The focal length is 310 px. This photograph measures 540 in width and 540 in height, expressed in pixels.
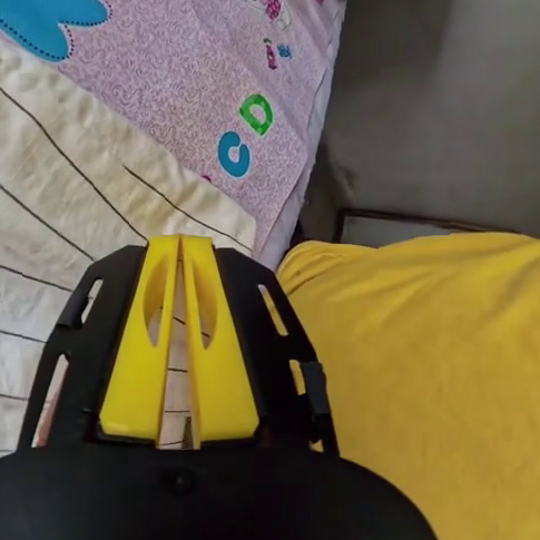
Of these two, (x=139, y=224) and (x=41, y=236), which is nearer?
(x=41, y=236)

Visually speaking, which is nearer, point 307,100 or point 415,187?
point 307,100

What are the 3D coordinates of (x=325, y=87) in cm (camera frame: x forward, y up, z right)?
(47.2, 29.3, 10.9)

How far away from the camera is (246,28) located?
27.7 cm

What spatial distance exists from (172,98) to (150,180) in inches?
3.51

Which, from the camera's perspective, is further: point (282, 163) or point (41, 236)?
point (282, 163)

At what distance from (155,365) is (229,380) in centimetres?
1.9

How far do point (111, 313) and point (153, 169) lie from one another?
4.01 inches

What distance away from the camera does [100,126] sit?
0.12m

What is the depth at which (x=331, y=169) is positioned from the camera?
246.5 centimetres

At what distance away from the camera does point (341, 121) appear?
6.856ft

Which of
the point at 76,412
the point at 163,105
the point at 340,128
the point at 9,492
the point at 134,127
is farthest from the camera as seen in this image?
the point at 340,128

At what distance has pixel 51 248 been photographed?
11.9 centimetres

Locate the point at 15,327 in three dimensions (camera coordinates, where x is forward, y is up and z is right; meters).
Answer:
(0.111, -0.030, -0.116)

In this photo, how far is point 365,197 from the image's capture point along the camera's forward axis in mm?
2578

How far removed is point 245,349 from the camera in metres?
0.08

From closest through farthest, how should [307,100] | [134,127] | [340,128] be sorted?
[134,127]
[307,100]
[340,128]

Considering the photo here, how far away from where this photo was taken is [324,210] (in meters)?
2.41

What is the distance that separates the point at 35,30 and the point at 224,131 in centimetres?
16.8

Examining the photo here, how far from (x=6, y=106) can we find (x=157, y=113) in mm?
117

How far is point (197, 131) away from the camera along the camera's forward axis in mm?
222

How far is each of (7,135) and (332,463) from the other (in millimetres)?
149

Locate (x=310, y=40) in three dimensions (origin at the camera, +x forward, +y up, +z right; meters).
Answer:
(0.420, 0.350, 0.087)
